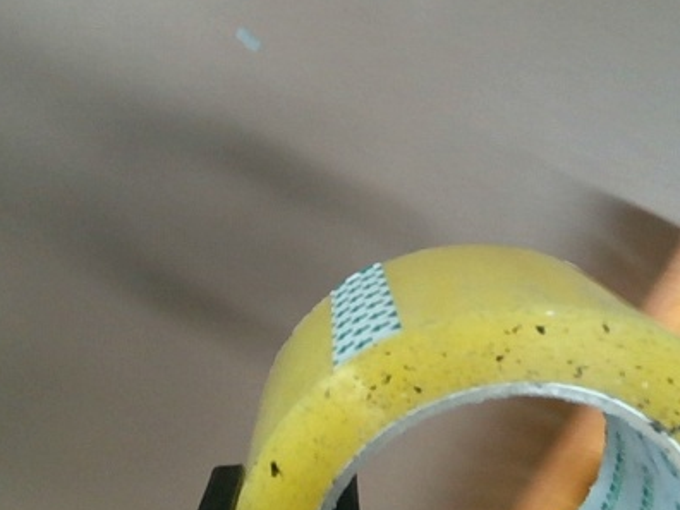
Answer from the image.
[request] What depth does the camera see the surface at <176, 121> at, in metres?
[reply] About 0.378 m.
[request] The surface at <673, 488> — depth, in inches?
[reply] About 5.0 in.
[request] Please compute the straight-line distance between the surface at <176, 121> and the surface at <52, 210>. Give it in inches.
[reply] About 3.7 in.
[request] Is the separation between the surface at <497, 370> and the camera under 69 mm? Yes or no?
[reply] No.
